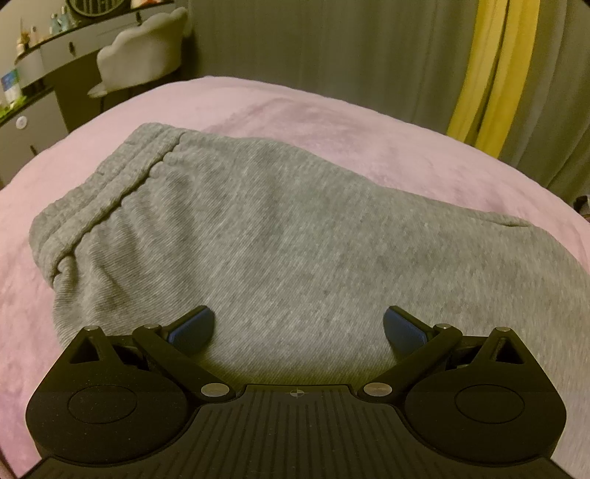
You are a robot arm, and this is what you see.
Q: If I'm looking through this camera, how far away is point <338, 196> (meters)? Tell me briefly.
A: 0.177 meters, roughly.
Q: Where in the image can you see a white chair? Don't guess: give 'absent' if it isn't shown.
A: <144, 70>
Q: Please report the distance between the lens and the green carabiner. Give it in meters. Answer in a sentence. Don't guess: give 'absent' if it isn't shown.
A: absent
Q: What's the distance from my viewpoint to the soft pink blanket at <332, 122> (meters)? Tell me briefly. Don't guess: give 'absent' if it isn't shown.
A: Looks like 0.310 meters.
